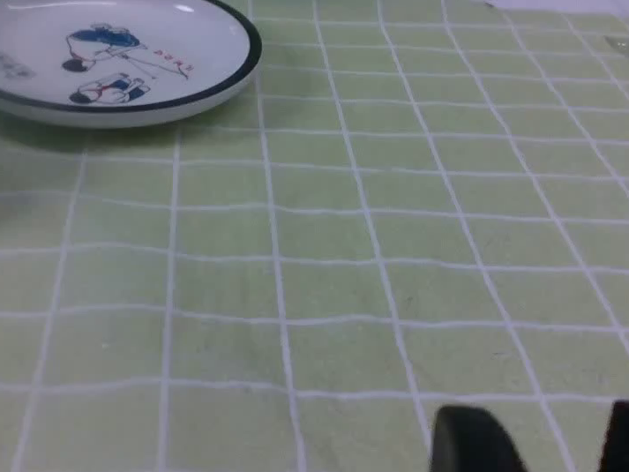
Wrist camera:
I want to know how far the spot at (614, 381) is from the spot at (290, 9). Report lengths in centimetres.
38.2 centimeters
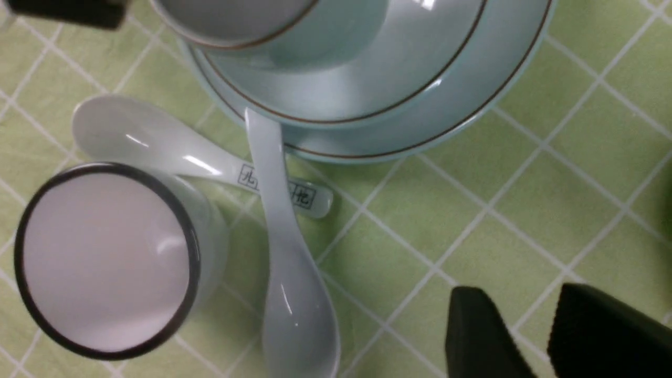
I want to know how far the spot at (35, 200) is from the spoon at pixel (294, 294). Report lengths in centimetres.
12.2 centimeters
